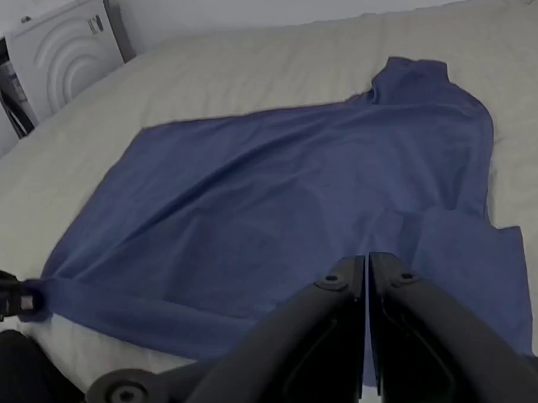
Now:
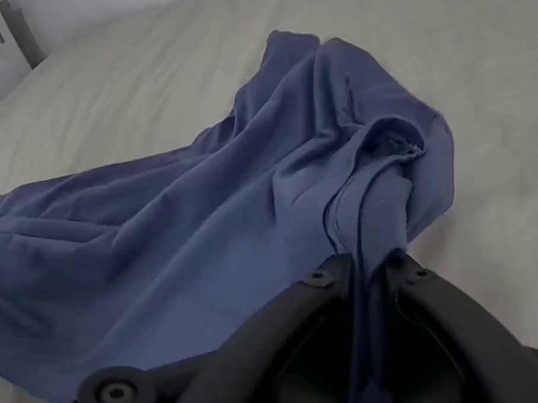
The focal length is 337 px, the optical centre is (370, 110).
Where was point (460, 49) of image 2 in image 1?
[507, 89]
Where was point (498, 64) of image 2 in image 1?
[530, 99]
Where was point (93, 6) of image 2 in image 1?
[193, 18]
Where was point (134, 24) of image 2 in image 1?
[239, 40]
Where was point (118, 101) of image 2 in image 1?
[254, 94]
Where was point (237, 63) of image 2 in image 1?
[356, 81]
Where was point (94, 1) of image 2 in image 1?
[195, 14]
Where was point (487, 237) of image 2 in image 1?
[517, 177]
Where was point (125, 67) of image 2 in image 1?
[249, 72]
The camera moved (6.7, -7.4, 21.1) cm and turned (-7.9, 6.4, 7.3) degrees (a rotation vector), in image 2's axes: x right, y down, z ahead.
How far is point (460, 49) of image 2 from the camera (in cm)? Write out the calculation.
Same point in image 1: (507, 89)
Lens distortion: too large to triangulate
Depth by eye ≈ 36.1 cm
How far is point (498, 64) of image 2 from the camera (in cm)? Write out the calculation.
Same point in image 1: (530, 99)
Lens distortion: too large to triangulate
Depth by eye ≈ 32.9 cm
